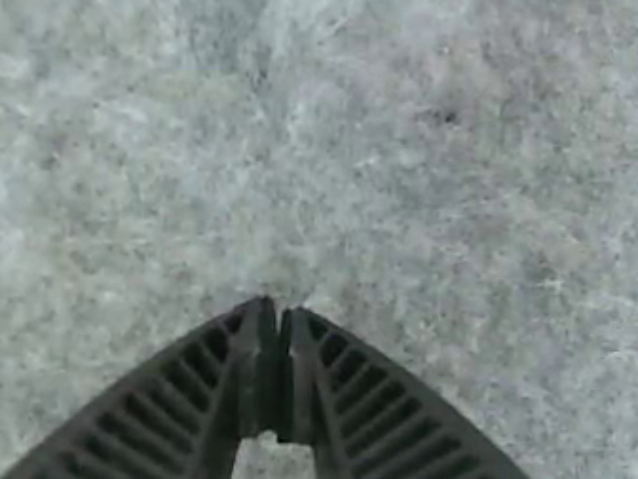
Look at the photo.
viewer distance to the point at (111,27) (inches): 5.5
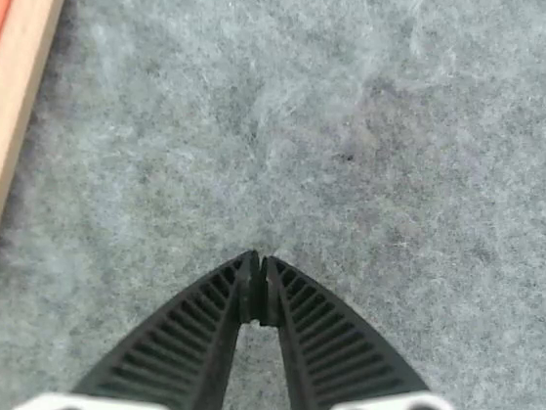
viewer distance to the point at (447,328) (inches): 6.2
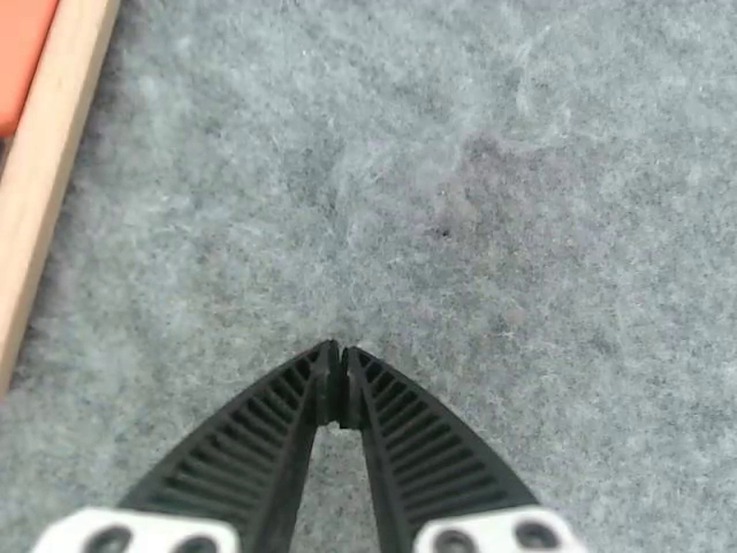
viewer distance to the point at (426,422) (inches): 4.0
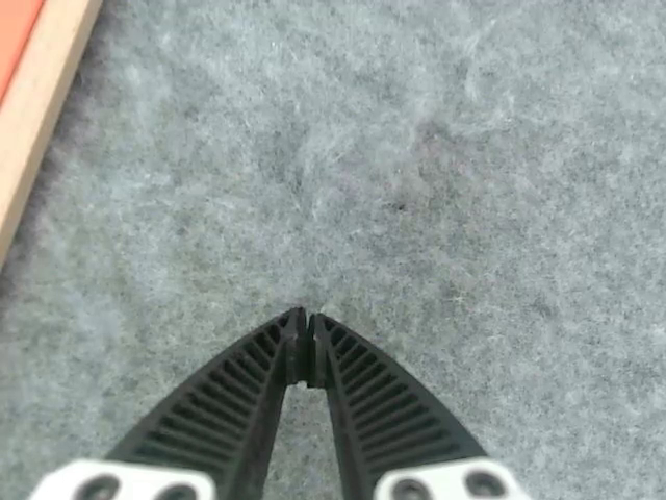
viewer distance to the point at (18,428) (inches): 4.7
